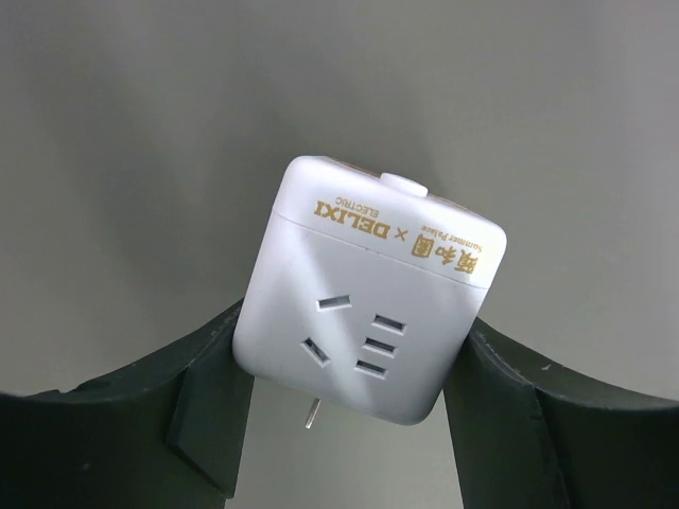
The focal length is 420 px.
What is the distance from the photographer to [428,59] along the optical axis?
0.470 feet

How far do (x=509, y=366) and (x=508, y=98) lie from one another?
104 mm

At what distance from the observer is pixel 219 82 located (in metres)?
0.141

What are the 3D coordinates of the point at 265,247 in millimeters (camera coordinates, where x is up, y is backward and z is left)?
(2, -100, 19)

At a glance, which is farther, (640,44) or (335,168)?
(640,44)

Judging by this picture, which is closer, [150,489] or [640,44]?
[150,489]

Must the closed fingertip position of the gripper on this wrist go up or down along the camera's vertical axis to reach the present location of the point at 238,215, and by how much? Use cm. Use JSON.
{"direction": "up", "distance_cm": 3.3}

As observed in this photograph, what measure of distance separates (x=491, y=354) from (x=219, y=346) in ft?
0.212

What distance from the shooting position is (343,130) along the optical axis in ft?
0.481

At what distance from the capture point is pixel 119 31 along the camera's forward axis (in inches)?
5.32

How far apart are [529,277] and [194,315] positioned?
0.131m

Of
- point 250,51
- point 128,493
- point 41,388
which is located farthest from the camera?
point 41,388

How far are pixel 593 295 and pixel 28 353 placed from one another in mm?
224

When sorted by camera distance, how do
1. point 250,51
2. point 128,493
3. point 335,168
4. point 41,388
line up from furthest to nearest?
point 41,388, point 250,51, point 335,168, point 128,493

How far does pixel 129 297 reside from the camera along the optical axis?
0.509 ft

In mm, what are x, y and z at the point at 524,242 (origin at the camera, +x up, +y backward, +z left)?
(5, -160, -69)

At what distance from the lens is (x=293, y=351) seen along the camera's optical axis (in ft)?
0.338

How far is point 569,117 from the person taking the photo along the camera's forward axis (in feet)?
0.494

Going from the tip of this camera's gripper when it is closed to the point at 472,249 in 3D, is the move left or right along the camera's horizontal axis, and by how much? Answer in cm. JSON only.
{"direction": "right", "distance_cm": 2.9}

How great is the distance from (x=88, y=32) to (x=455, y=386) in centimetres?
16.1

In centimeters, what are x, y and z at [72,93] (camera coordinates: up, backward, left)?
(5.5, -13.8, 9.2)

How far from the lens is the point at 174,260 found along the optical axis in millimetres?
153

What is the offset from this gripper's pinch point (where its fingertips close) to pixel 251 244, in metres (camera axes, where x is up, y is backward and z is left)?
(0.023, -0.004, 0.035)

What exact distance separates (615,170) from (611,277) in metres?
0.042

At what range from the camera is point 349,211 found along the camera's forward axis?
3.76 inches

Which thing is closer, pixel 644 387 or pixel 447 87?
pixel 447 87

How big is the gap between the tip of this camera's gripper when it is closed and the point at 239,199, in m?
0.055
